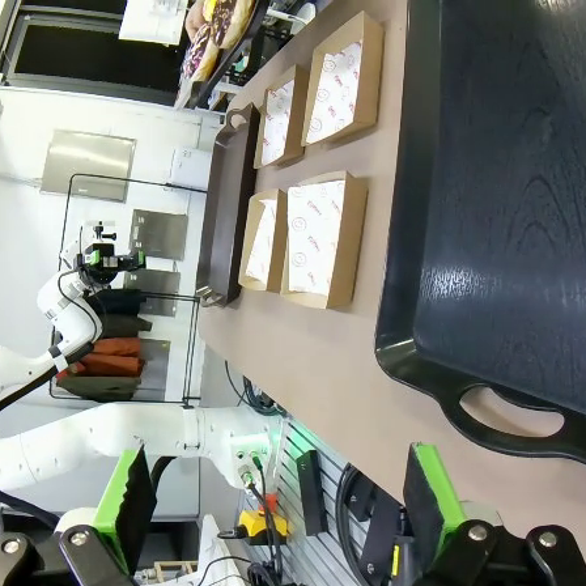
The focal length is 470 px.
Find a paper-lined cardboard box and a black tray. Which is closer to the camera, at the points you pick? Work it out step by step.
Paper-lined cardboard box: pixel (255, 258), depth ≈ 74.5 cm
Black tray: pixel (534, 277), depth ≈ 26.7 cm
Compare the depths: 26.7 < 74.5
Answer: black tray
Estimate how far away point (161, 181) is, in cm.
396.3
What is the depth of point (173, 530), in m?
4.546
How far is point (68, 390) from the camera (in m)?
3.896
